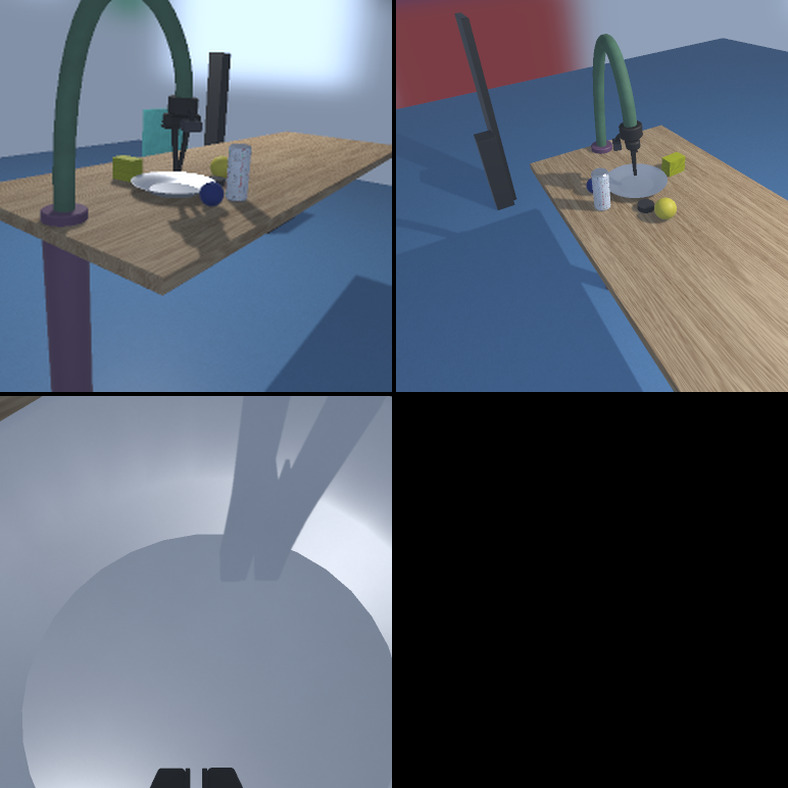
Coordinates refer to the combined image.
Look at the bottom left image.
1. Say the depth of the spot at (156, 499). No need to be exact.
About 0.15 m from the camera.
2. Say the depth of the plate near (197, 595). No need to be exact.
About 0.15 m from the camera.
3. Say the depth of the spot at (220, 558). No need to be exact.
About 0.15 m from the camera.
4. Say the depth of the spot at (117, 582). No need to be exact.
About 0.15 m from the camera.
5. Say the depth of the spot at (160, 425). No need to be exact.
About 0.14 m from the camera.
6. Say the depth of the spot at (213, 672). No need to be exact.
About 0.16 m from the camera.
